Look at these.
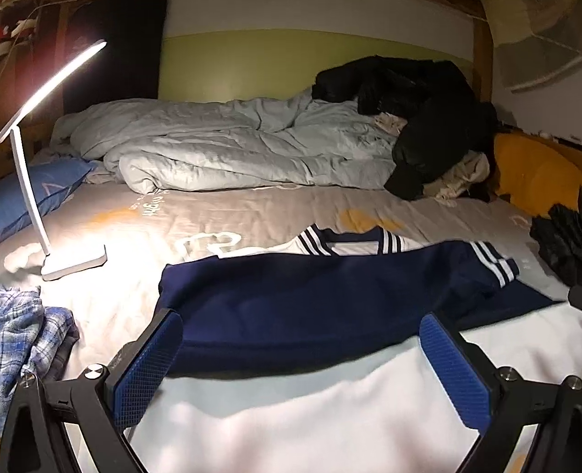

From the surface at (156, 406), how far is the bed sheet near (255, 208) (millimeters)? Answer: 507 mm
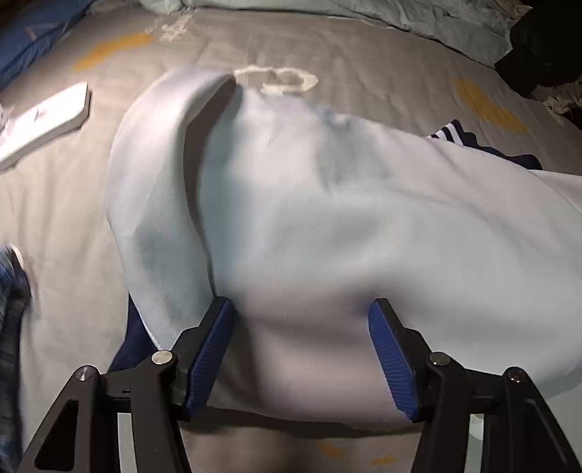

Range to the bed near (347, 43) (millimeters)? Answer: 347 mm
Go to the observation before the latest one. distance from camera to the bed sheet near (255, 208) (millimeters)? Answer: 648 mm
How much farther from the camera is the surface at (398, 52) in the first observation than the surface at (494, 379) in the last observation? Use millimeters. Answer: 906 mm
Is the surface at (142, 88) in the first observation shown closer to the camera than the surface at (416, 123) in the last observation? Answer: nope
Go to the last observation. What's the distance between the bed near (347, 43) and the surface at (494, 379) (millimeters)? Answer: 440 mm
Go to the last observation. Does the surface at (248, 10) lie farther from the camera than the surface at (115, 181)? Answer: yep
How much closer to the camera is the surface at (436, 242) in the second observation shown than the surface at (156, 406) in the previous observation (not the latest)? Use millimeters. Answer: 62 mm
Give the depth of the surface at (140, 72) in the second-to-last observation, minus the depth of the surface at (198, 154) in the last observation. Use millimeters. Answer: 751 mm
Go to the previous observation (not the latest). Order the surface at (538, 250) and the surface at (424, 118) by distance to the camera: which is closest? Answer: the surface at (538, 250)
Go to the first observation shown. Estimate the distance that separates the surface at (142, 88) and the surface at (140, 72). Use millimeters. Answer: 69 mm
